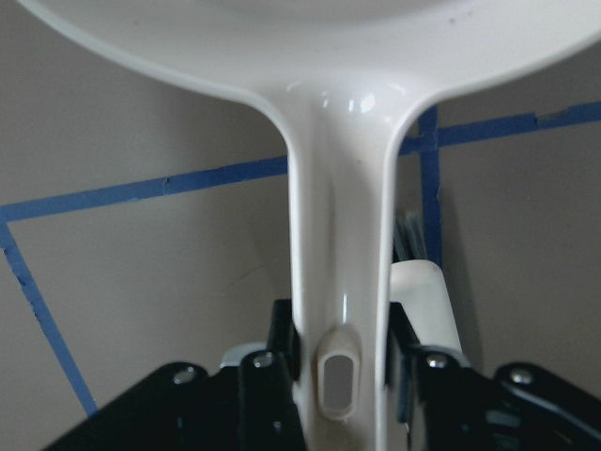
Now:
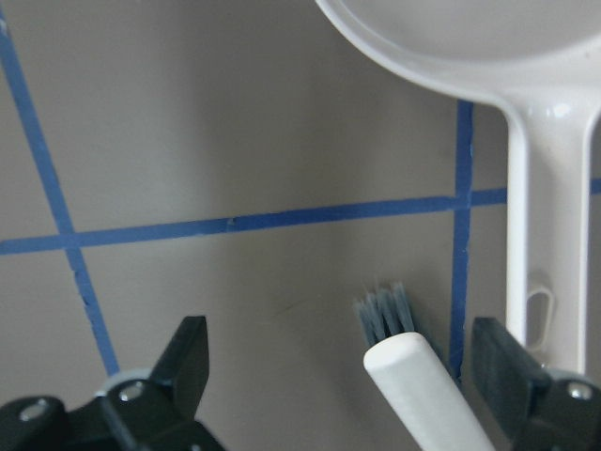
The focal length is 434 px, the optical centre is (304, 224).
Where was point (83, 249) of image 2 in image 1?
[9, 224]
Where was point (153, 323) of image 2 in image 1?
[97, 301]
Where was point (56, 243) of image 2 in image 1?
out of view
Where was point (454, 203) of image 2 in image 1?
[418, 144]
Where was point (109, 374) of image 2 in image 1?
[59, 358]
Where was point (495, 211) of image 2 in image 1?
[467, 150]
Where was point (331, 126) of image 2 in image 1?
hidden
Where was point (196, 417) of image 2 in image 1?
hidden
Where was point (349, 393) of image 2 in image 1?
hidden
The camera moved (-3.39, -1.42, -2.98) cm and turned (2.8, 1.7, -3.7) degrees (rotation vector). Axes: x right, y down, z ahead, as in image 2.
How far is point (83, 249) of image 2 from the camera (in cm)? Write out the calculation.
Same point in image 1: (9, 224)
Lens distortion: small
With the camera's turn undone = (9, 224) rotated by (-2.8, -1.7, 3.7) degrees = (-10, 226)
Disparity in x = -10 - 83 = -93 px
Pixels from centre = -10 - 304 = -314 px
Depth = (focal length * move right - pixels from centre * move ahead) / disparity = (434 * (-3.39) - (-314) * (-2.98)) / (-93) = (-1471.26 - 935.72) / (-93) = -2406.98 / (-93) = 25.9 cm
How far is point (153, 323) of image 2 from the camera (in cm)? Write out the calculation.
Same point in image 1: (97, 301)
Lens distortion: small
With the camera's turn undone = (97, 301) rotated by (-2.8, -1.7, 3.7) degrees = (74, 310)
Disparity in x = 74 - 153 = -79 px
Pixels from centre = 74 - 304 = -230 px
Depth = (focal length * move right - pixels from centre * move ahead) / disparity = (434 * (-3.39) - (-230) * (-2.98)) / (-79) = (-1471.26 - 685.4) / (-79) = -2156.66 / (-79) = 27.3 cm
